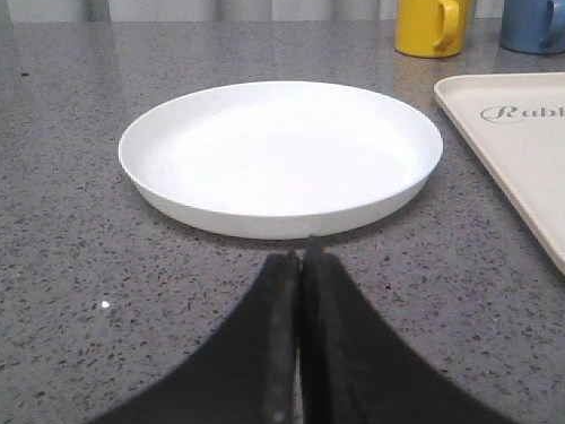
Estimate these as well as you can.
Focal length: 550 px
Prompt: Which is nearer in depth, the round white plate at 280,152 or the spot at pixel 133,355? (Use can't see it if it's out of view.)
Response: Closer: the spot at pixel 133,355

